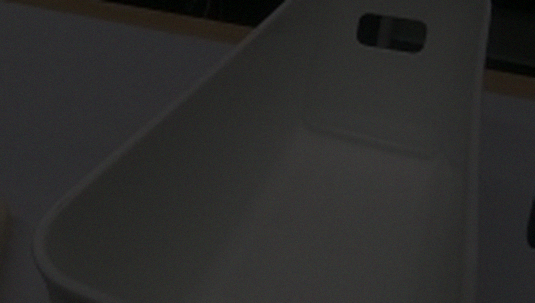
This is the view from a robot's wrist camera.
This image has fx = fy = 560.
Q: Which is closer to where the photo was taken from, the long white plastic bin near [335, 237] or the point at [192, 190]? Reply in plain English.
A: Closer: the point at [192, 190]
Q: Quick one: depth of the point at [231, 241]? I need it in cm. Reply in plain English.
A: Looks like 26.7 centimeters.
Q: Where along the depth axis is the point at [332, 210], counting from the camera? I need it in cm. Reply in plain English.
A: Looks like 30.0 centimeters.
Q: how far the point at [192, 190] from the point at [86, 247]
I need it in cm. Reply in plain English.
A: Estimated: 6.9 centimeters.
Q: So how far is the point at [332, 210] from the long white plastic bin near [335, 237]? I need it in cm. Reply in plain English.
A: Estimated: 2.0 centimeters.
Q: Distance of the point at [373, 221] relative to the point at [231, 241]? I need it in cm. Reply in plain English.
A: 7.6 centimeters
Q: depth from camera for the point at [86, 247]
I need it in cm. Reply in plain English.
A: Approximately 15.3 centimeters.
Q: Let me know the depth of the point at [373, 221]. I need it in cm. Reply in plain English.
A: It's about 29.4 centimeters away.
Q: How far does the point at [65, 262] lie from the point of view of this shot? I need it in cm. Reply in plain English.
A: 14.3 centimeters from the camera.
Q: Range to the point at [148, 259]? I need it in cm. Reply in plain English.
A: I'd estimate 19.4 centimeters.
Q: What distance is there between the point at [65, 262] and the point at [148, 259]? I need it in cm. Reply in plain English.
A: roughly 5.3 centimeters
